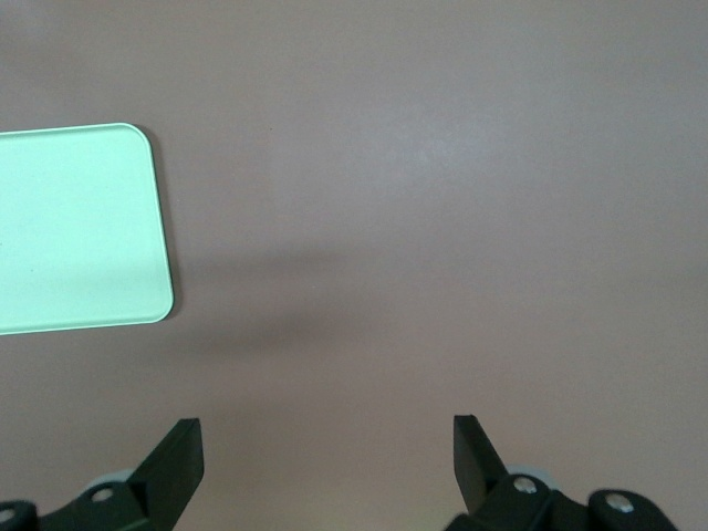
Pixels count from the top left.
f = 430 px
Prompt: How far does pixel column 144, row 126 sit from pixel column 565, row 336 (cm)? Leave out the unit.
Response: 63.5

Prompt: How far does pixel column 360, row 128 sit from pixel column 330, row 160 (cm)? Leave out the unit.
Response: 5.6

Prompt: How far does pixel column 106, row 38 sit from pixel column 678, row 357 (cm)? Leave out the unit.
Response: 87.9

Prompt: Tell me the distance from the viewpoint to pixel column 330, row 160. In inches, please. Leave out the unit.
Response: 21.9

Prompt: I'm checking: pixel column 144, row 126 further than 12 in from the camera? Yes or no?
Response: yes

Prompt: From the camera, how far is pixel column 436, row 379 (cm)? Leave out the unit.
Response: 61.0

